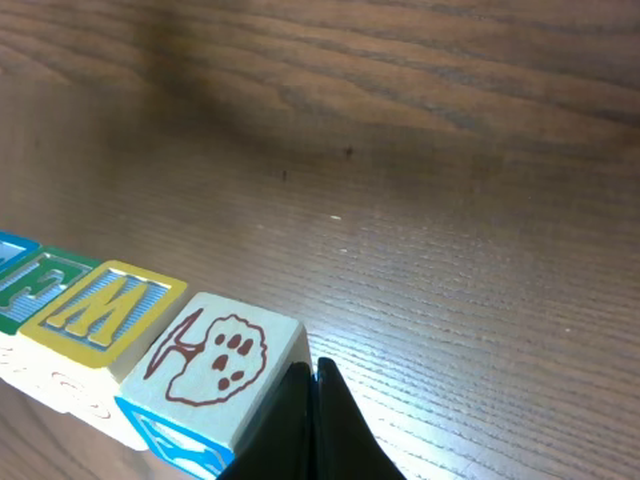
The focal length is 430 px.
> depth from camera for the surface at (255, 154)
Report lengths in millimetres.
Looks like 242mm.
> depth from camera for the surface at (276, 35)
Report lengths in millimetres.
Looks like 239mm.
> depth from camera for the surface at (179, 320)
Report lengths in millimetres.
Looks like 101mm.
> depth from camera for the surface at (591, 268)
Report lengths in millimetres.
Looks like 188mm.
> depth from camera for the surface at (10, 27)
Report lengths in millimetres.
Looks like 315mm.
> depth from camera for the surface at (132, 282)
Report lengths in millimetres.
Looks like 114mm.
